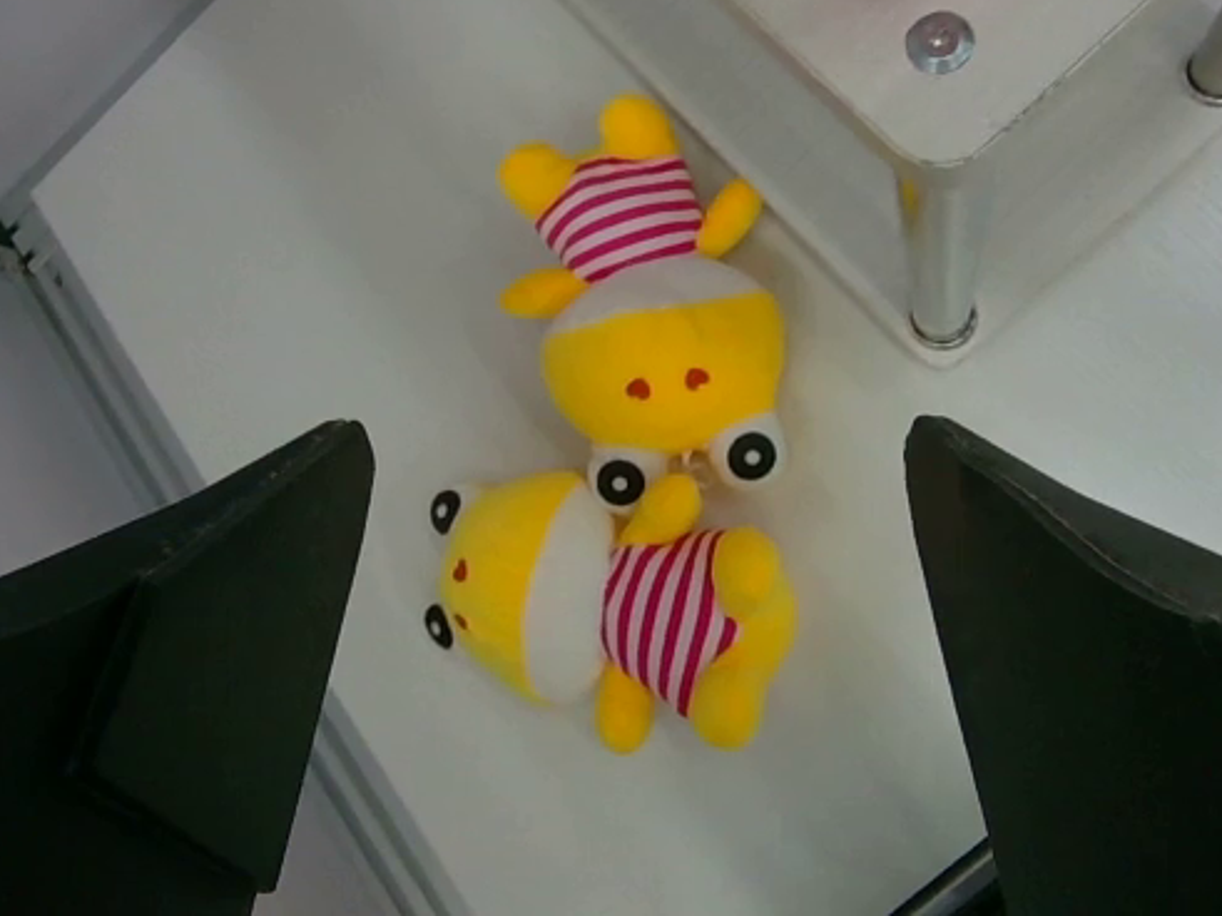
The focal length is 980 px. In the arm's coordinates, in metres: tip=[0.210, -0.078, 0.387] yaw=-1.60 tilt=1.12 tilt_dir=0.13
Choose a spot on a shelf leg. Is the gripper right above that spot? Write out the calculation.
Shelf leg: pixel (944, 212)
Going straight down, the gripper lands at: (871, 512)
Offset right in the picture ≈ 0.047 m
Offset up in the picture ≈ 0.070 m
Picture right, in the arm's axes = (cos(yaw), sin(yaw)) = (cos(-1.60), sin(-1.60)) = (-0.029, -1.000)
Picture up, in the arm's axes = (-sin(yaw), cos(yaw)) = (1.000, -0.029)
Move = offset right × picture right + offset up × picture up = 0.047 × (-0.029, -1.000) + 0.070 × (1.000, -0.029) = (0.069, -0.049) m
Goal = tip + move = (0.210, -0.078) + (0.069, -0.049) = (0.279, -0.127) m
Distance to move = √(0.069² + (-0.049)²) = 0.085 m
Lined up (within 0.02 m)? 0.085 ≥ 0.02, so no
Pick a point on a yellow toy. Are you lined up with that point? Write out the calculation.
Yellow toy: pixel (668, 611)
Going straight down, the gripper lands at: (871, 512)
Offset right in the picture ≈ -0.087 m
Offset up in the picture ≈ -0.046 m
Picture right, in the arm's axes = (cos(yaw), sin(yaw)) = (cos(-1.60), sin(-1.60)) = (-0.029, -1.000)
Picture up, in the arm's axes = (-sin(yaw), cos(yaw)) = (1.000, -0.029)
Move = offset right × picture right + offset up × picture up = -0.087 × (-0.029, -1.000) + (-0.046) × (1.000, -0.029) = (-0.043, 0.088) m
Goal = tip + move = (0.210, -0.078) + (-0.043, 0.088) = (0.167, 0.010) m
Distance to move = √((-0.043)² + 0.088²) = 0.098 m
Lined up (within 0.02 m)? 0.098 ≥ 0.02, so no
